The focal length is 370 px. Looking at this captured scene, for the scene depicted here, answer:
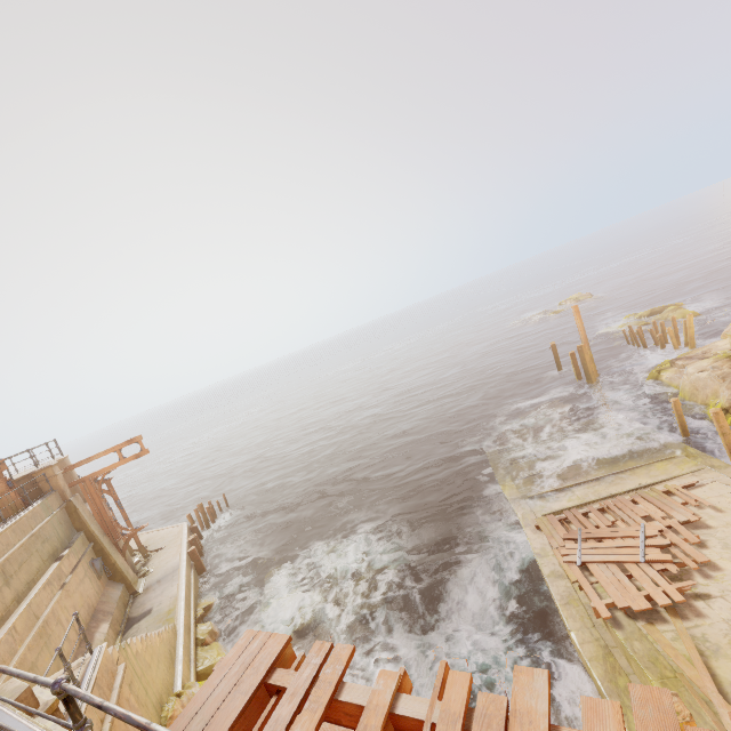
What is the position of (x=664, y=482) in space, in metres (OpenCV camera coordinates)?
(10.42, 4.08, 12.75)

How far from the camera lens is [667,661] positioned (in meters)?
6.88

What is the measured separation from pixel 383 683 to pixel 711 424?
19363 millimetres

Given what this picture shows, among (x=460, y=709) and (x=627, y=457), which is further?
(x=627, y=457)

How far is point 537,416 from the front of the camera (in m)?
23.4

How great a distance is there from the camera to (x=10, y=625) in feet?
31.7

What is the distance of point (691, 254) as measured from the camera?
62875mm

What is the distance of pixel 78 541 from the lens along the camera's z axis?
15312mm

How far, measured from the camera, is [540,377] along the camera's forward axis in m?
31.8

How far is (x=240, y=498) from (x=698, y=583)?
30.3 m

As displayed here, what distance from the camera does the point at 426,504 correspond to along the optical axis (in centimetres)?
1941

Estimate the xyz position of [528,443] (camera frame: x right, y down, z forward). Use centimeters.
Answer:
(885, 425, 1988)

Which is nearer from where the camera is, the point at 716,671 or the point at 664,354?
the point at 716,671

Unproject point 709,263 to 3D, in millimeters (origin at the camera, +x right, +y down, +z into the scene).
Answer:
(47168, -14002, 50062)

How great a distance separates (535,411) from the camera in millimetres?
24328

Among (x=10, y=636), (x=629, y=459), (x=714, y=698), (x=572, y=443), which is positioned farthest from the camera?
(x=572, y=443)

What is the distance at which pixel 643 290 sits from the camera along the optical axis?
162 ft

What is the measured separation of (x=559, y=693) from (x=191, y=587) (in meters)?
15.3

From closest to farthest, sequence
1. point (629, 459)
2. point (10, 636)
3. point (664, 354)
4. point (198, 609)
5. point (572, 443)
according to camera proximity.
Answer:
point (10, 636) → point (629, 459) → point (198, 609) → point (572, 443) → point (664, 354)

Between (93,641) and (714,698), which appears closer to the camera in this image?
(714,698)

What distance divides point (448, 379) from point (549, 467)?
27171 millimetres

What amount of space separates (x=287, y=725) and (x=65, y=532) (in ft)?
58.6

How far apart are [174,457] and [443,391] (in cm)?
5310
